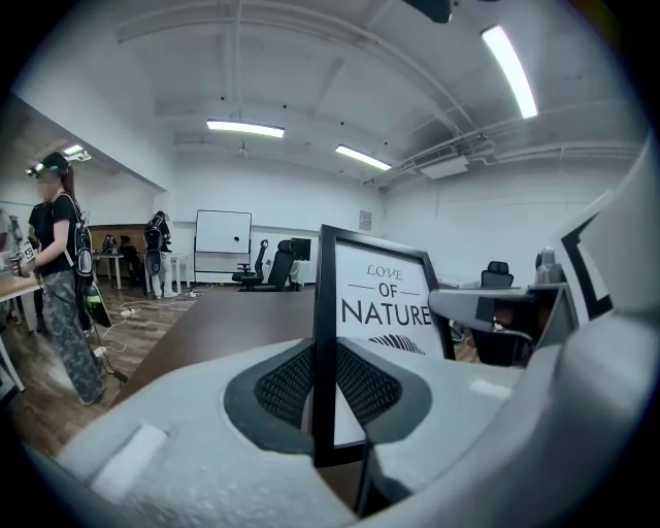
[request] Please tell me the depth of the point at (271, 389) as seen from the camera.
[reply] Its depth is about 6.1 centimetres.
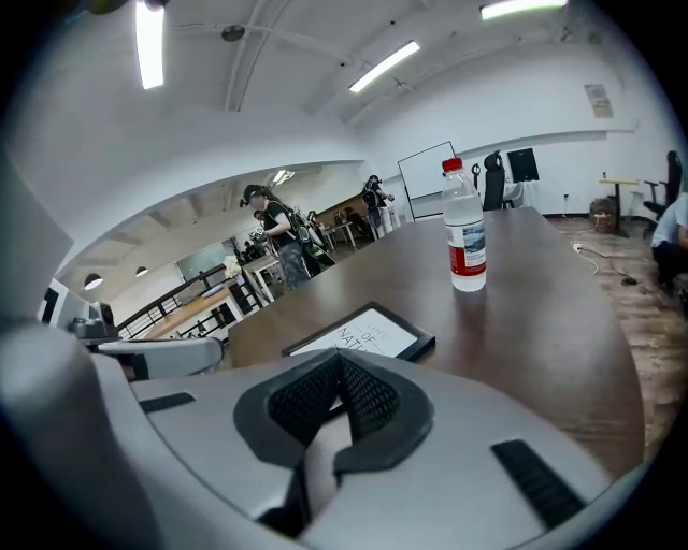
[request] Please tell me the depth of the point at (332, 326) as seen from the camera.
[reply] Its depth is about 30.3 centimetres.
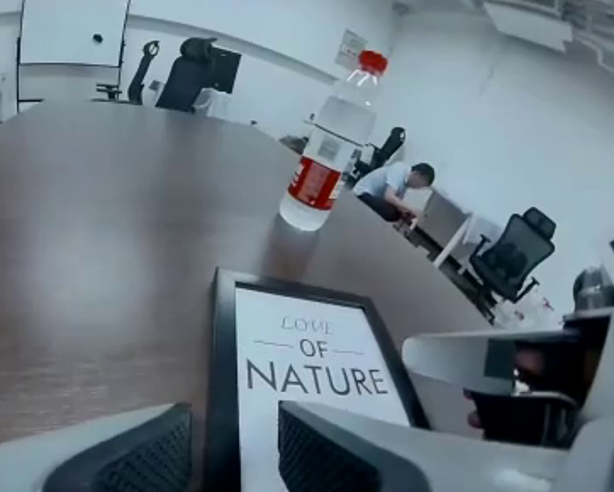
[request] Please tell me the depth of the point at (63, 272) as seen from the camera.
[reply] Its depth is about 13.0 centimetres.
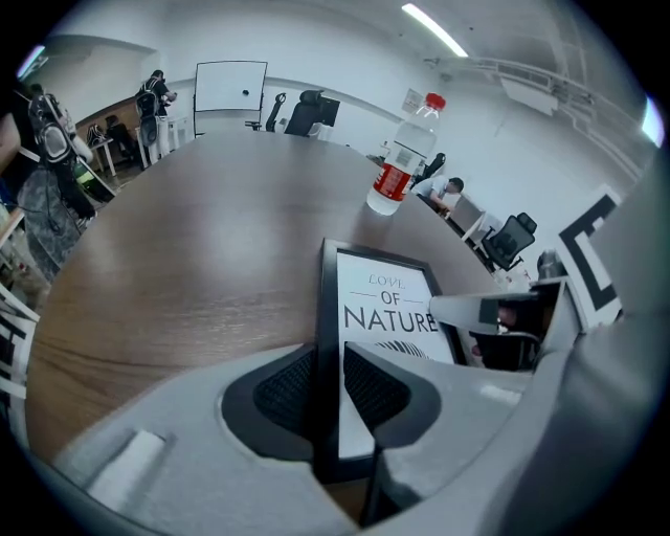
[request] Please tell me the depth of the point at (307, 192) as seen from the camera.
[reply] Its depth is about 26.7 centimetres.
